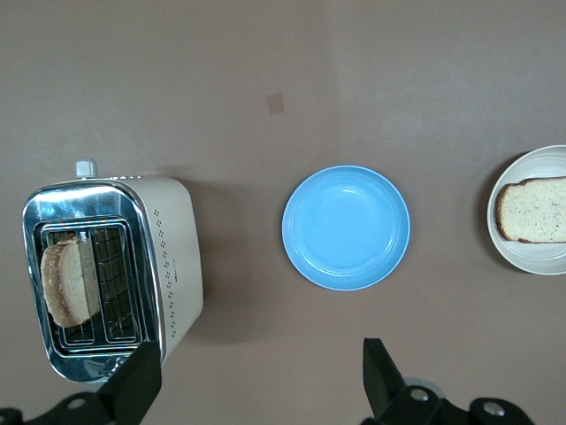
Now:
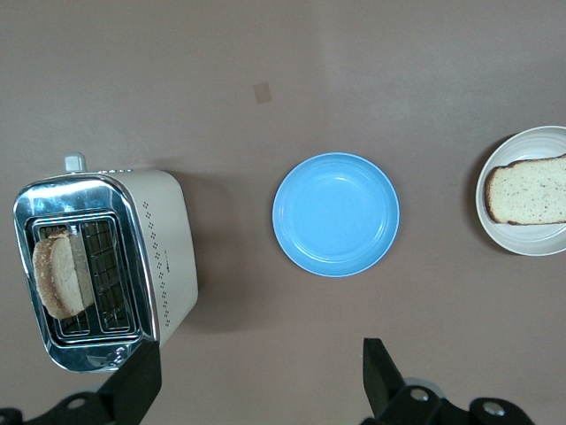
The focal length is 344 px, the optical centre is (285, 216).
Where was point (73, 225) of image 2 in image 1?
[83, 231]
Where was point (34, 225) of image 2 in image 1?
[43, 230]
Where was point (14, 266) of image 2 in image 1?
[16, 271]
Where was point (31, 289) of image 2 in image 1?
[36, 295]
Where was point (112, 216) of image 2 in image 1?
[123, 223]
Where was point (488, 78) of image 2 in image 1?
[501, 96]
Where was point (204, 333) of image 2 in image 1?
[208, 344]
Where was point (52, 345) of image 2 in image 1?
[55, 354]
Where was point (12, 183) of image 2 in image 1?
[20, 187]
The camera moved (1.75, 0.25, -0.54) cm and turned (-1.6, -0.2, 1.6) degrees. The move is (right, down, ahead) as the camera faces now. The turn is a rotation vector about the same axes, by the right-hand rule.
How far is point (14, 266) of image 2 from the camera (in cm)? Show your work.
In image 1: (16, 271)
Lens distortion: small
With the camera's turn undone = (16, 271) rotated by (1.6, 0.2, -1.6) degrees = (21, 268)
Disparity in x = 21 - 14 = 7 px, too small to triangulate
Depth ≈ 61.1 cm
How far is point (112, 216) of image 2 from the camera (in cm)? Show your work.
In image 1: (123, 223)
Lens distortion: small
With the camera's turn undone = (123, 223) rotated by (1.6, 0.2, -1.6) degrees = (125, 218)
Disparity in x = 125 - 112 = 13 px
Pixels from centre = 125 - 285 = -160 px
Depth = (focal length * move right - pixels from centre * move ahead) / disparity = (344 * 1.75 - (-160) * (-0.54)) / 13 = (602 - 86.4) / 13 = 515.6 / 13 = 39.7 cm
